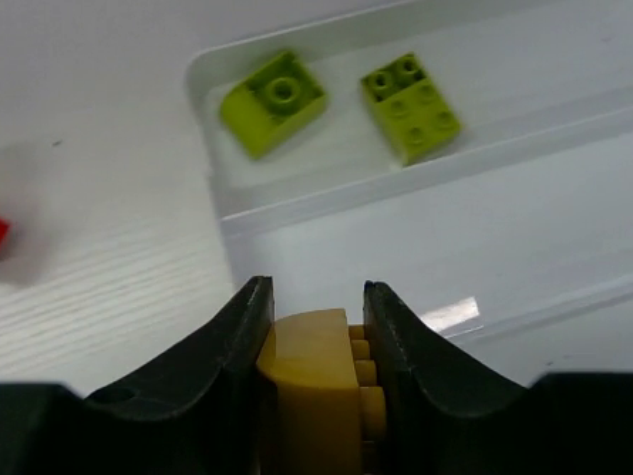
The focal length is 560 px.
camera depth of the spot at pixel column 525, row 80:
292 millimetres
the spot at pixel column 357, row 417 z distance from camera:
85 millimetres
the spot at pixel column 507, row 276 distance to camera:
275 millimetres
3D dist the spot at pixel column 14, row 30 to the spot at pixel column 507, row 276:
290 millimetres
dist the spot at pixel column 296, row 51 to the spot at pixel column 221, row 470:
237 millimetres
